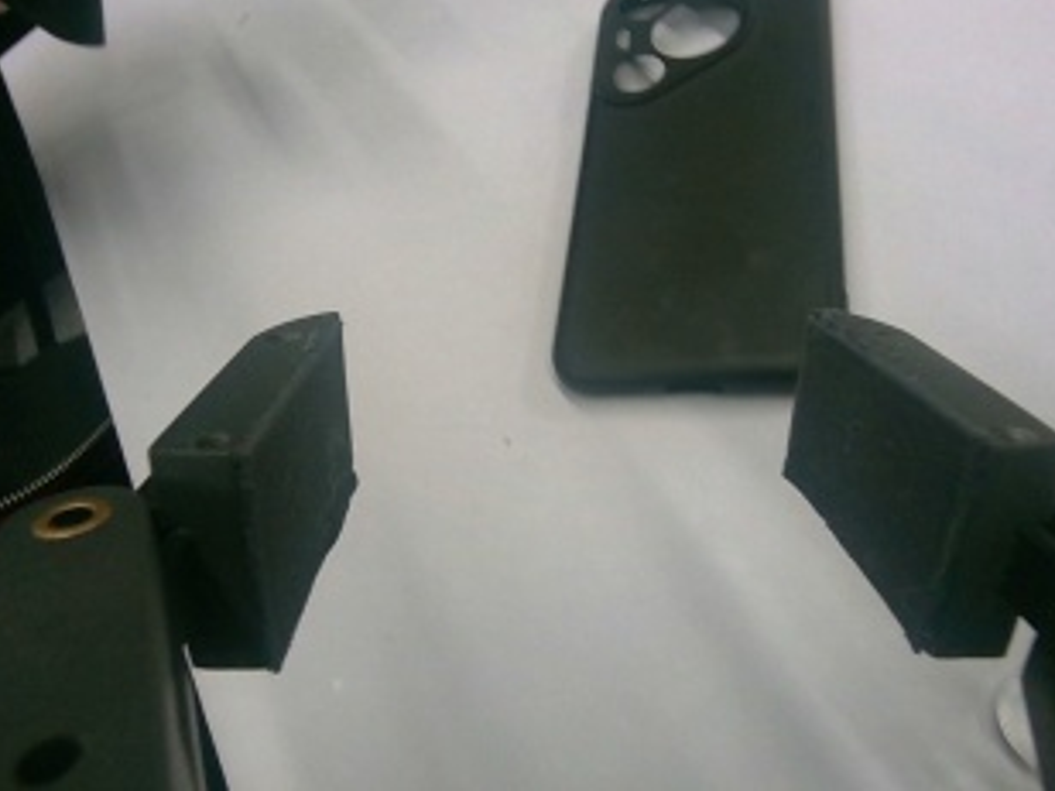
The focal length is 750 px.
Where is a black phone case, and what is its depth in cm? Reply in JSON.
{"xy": [703, 261], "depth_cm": 20.7}
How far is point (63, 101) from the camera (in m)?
0.41
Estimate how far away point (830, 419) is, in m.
0.10
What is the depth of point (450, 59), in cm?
30.6
